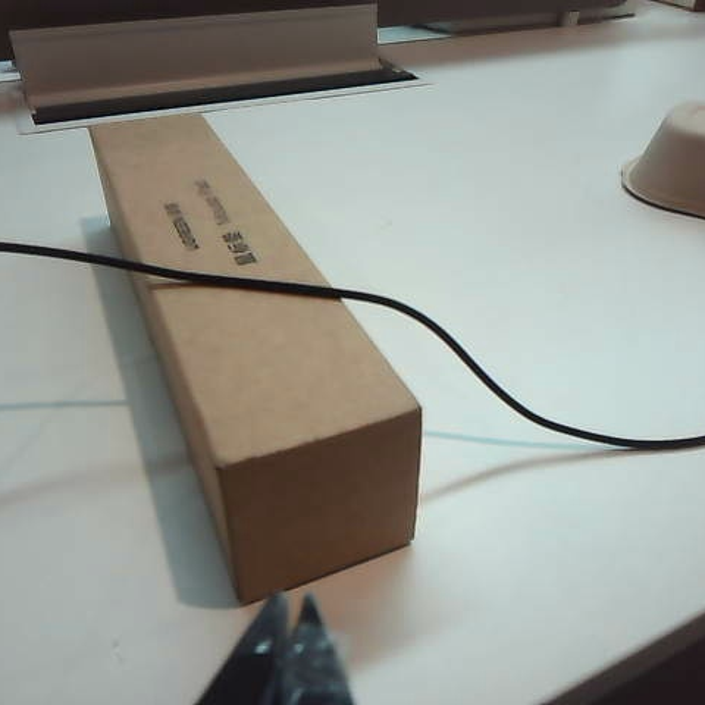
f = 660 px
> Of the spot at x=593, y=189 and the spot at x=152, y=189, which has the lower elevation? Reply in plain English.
Of the spot at x=593, y=189 and the spot at x=152, y=189, the spot at x=593, y=189 is lower.
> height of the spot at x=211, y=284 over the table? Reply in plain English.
Relative to the table, the height of the spot at x=211, y=284 is 6.7 cm.
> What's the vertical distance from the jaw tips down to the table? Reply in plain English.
The tool tip's height over the table is 11.8 cm.
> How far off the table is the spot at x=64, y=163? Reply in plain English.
Relative to the table, the height of the spot at x=64, y=163 is 0.0 cm.
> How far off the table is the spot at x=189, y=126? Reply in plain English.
Measured up from the table, the spot at x=189, y=126 is at 6.7 cm.
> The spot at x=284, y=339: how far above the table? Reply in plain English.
Measured up from the table, the spot at x=284, y=339 is at 6.7 cm.
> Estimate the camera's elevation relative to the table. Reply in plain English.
The lens's height over the table is 20.6 cm.
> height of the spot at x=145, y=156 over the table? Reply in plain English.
The spot at x=145, y=156 is 6.7 cm above the table.
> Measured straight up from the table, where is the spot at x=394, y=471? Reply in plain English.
The spot at x=394, y=471 is 4.2 cm above the table.
